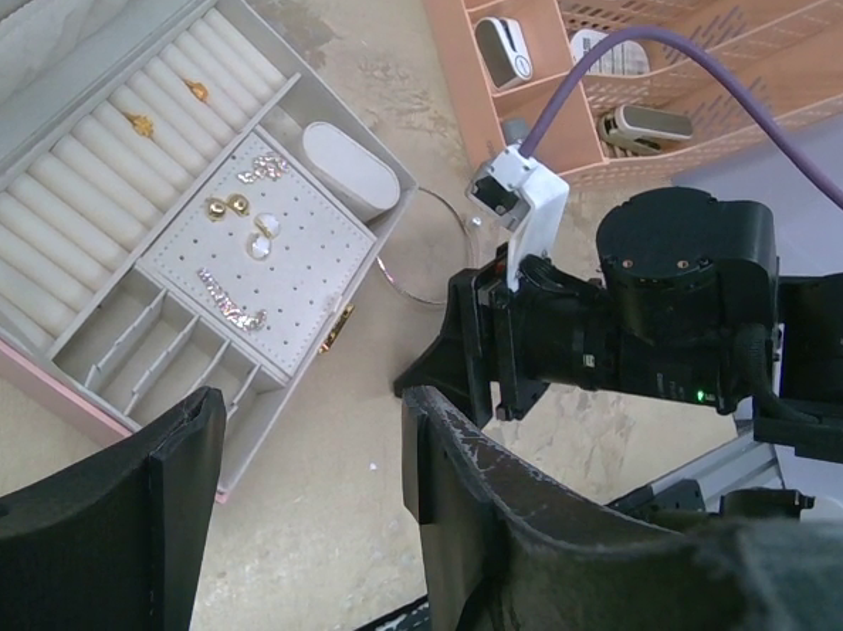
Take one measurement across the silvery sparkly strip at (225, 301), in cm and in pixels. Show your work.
Real span ≈ 3.5 cm
Edge pixels: (204, 286), (261, 326)
Span in pixels = √((261 - 204)² + (326 - 286)²) = 70 px
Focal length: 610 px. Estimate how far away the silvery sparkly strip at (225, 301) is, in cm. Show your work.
Distance from the camera = focal length × real span / span in pixels = 610 × 3.5 / 70 = 30.5 cm
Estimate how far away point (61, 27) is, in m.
0.25
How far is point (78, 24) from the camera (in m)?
0.27
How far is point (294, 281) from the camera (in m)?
0.33
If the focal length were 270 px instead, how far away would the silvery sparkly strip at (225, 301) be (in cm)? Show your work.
Distance from the camera = focal length × real span / span in pixels = 270 × 3.5 / 70 = 13.5 cm
